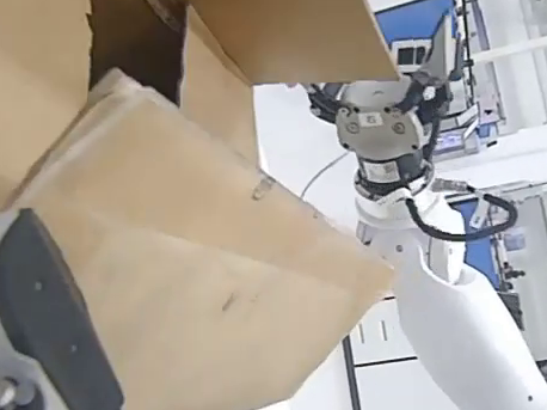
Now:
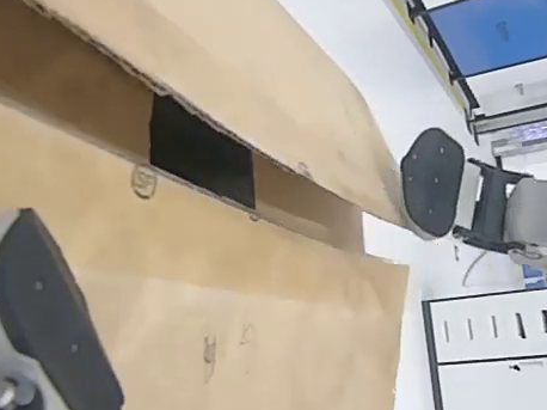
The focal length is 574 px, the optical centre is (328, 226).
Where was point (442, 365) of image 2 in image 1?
[358, 366]
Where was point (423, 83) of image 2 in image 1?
hidden
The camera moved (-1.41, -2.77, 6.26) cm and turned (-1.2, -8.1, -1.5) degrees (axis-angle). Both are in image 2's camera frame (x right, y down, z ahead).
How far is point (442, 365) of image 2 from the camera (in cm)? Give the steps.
Match in image 1: (358, 366)
Lens distortion: small
With the camera's turn undone = (358, 366) rotated by (1.2, 8.1, 1.5) degrees = (437, 357)
Shift in y = 357 − 365 = -8 px, too small to triangulate
Depth by eye ≈ 317.1 cm
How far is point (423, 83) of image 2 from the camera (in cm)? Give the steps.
Match in image 1: hidden, so can't triangulate
Depth by eye ≈ 392.0 cm
